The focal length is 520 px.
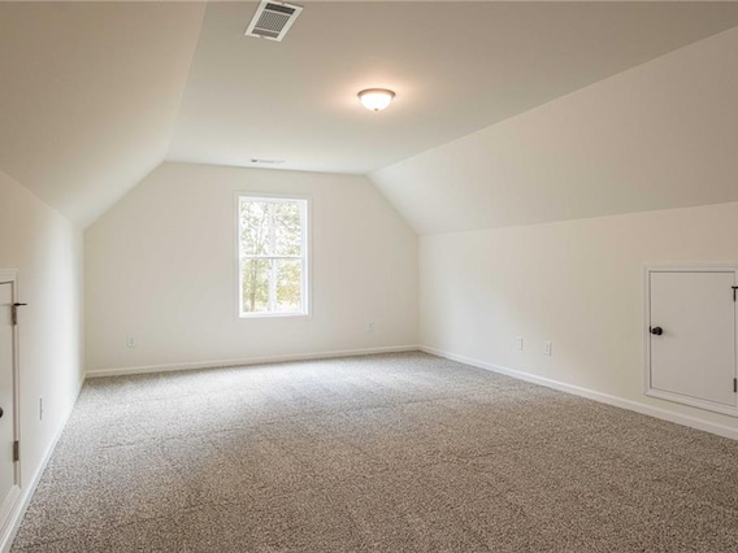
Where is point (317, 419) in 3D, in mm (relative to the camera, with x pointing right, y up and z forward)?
(-413, -1154, 4203)

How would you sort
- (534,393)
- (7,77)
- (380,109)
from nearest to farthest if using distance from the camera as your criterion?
1. (7,77)
2. (380,109)
3. (534,393)

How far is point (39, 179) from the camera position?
2894mm

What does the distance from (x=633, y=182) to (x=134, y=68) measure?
3581mm

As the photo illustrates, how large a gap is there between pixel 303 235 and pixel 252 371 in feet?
6.39

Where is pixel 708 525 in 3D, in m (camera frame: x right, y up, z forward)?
(1.60, -1.17, 2.49)

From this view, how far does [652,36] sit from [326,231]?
4.73 m

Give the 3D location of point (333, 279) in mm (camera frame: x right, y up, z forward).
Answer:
(-484, -44, 7070)

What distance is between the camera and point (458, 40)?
2882 mm

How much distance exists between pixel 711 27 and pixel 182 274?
5.47m

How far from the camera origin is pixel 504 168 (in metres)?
5.01

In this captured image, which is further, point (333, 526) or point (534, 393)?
point (534, 393)

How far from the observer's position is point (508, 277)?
5.87m

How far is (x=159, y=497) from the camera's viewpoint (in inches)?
111

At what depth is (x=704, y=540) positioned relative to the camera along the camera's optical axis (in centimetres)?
236

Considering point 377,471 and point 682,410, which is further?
point 682,410

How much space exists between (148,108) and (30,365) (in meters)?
1.70

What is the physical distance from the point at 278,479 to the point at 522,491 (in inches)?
54.2

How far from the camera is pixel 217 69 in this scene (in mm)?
3284

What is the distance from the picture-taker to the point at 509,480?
2989 millimetres

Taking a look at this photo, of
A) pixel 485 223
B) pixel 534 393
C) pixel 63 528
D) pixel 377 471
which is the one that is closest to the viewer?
pixel 63 528

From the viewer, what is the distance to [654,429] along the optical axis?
3.90 m

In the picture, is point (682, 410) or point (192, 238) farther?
point (192, 238)
